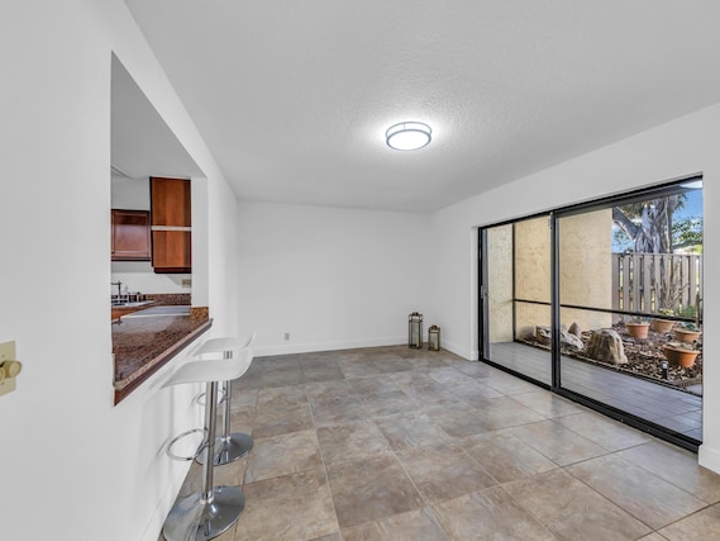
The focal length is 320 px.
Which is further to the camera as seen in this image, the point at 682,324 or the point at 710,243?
the point at 682,324

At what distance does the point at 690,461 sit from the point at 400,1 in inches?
132

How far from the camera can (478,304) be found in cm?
469

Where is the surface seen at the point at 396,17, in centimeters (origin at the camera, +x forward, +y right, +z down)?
(139, 16, -110)

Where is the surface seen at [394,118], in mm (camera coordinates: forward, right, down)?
(2277, 250, -1083)

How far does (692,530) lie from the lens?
5.29 feet

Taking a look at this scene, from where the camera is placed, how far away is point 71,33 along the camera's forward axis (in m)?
1.01

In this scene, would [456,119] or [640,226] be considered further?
[640,226]

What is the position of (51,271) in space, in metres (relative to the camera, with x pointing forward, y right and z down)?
(0.92, -0.86, 0.00)

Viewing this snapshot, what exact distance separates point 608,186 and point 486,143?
1121 millimetres

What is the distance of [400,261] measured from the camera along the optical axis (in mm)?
5721

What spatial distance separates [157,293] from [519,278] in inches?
213

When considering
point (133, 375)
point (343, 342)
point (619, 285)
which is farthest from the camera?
point (343, 342)

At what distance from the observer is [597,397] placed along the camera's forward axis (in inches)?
125

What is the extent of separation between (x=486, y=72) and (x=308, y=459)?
109 inches

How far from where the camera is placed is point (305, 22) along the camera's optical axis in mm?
1444

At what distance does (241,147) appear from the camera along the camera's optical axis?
288 cm

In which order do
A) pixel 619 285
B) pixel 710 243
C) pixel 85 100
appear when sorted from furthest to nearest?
1. pixel 619 285
2. pixel 710 243
3. pixel 85 100

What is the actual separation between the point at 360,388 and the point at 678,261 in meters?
3.18

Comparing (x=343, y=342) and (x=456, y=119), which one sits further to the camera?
(x=343, y=342)

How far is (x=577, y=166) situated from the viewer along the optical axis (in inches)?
117

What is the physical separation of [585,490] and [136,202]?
4.91 meters

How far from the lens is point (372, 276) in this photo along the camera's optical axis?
220 inches
